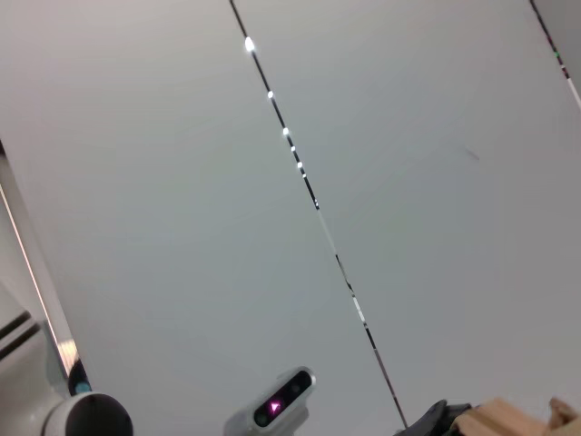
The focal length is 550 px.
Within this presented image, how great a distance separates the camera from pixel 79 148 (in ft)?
2.792

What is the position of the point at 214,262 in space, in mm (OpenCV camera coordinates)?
(-125, 65, 834)

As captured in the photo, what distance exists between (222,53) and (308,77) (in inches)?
5.44

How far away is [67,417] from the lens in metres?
0.444

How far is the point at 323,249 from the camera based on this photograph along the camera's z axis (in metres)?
0.826

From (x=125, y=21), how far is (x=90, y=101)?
0.137 m

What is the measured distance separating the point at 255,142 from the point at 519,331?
1.570 ft

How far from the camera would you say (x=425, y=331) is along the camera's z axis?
0.811m

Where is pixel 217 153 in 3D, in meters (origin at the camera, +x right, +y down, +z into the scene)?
(-0.122, -0.101, 0.845)

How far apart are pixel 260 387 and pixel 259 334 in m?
0.076

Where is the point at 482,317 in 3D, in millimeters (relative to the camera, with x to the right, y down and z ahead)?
(271, 143, 807)

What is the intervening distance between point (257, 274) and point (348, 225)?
156mm

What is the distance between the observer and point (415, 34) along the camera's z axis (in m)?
0.853

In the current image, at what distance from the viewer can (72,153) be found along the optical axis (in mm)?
851

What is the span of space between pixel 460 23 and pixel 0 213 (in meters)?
0.741

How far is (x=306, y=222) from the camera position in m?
0.831

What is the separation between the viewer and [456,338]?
807mm

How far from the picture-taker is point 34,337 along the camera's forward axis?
475 millimetres
